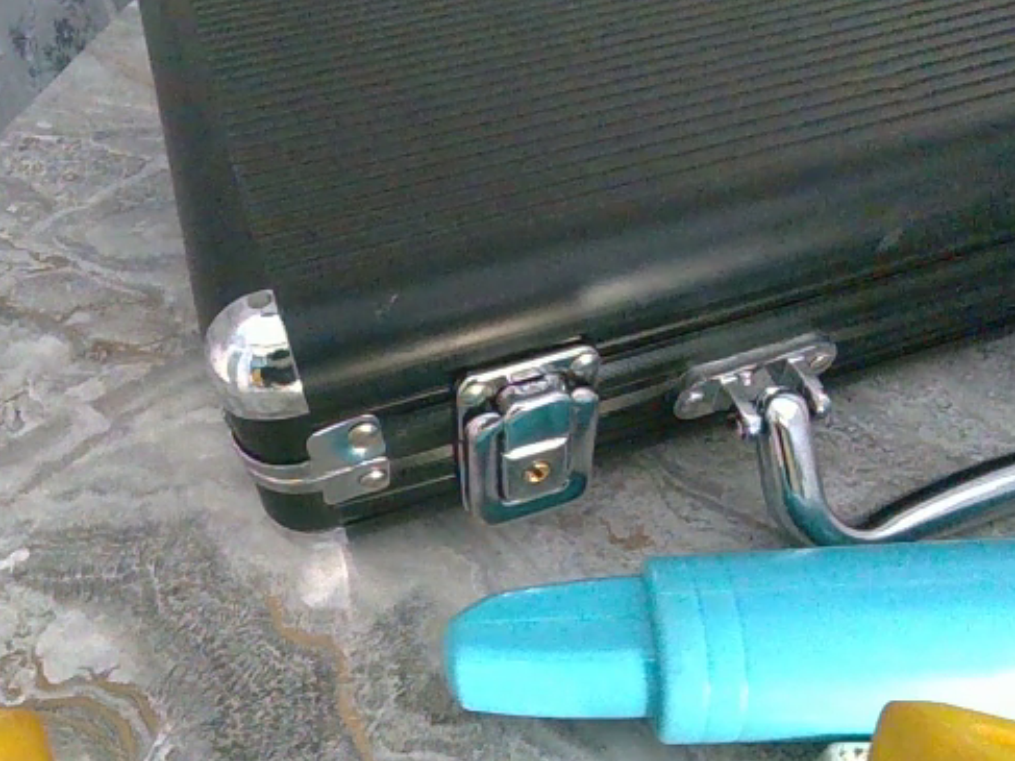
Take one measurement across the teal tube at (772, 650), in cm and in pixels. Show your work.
Physical size ≈ 3.0 cm
Endpoints: (770, 553), (775, 739)
Size in pixels = √((775 - 770)² + (739 - 553)²) = 186 px
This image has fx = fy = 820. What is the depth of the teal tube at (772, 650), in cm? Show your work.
Distance from the camera = focal length × physical size / size in pixels = 820 × 3.0 / 186 = 13.2 cm
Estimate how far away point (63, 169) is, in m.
0.289
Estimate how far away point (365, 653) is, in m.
0.165
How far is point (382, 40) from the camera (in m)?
0.186
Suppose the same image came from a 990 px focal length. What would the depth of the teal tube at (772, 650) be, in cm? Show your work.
Distance from the camera = focal length × physical size / size in pixels = 990 × 3.0 / 186 = 16.0 cm
